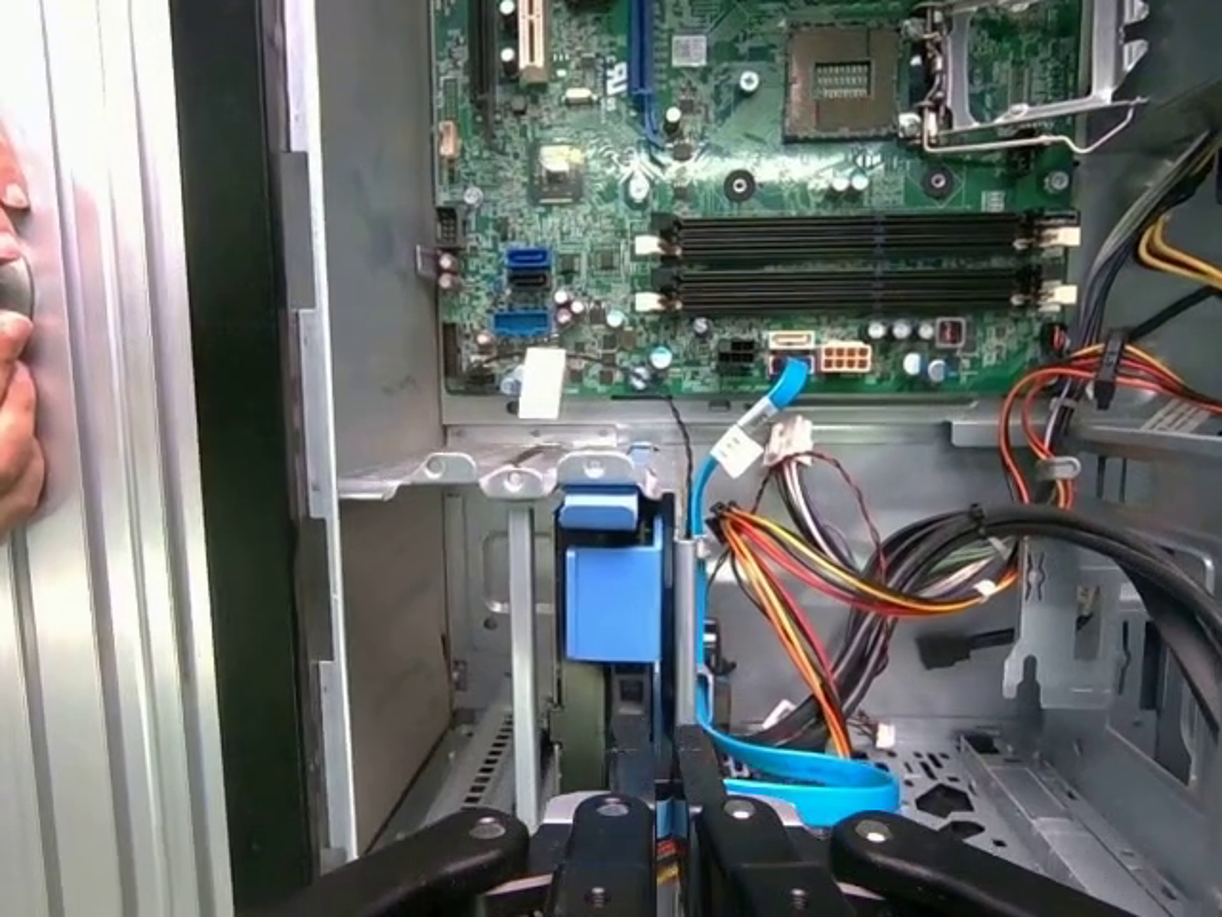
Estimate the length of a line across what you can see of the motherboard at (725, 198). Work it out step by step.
Actual span ≈ 24.6 cm
Endpoints: (438, 198), (1072, 198)
Span in pixels = 1072 - 438 = 634 px
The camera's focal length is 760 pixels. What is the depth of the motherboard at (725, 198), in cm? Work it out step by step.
Distance from the camera = focal length * actual span / span in pixels = 760 * 24.6 / 634 = 29.5 cm
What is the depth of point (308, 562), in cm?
16.5
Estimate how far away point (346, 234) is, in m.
0.23
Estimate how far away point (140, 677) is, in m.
0.36
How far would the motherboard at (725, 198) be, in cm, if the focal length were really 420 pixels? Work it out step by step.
Distance from the camera = focal length * actual span / span in pixels = 420 * 24.6 / 634 = 16.3 cm
